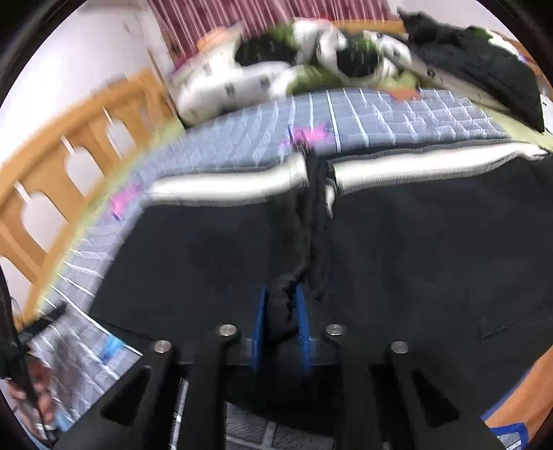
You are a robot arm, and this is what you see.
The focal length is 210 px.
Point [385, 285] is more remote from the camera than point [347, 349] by 0.063 m.
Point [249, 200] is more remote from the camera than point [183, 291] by 0.058 m.
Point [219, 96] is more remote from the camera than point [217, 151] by 0.073 m.
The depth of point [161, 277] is 0.182 m.
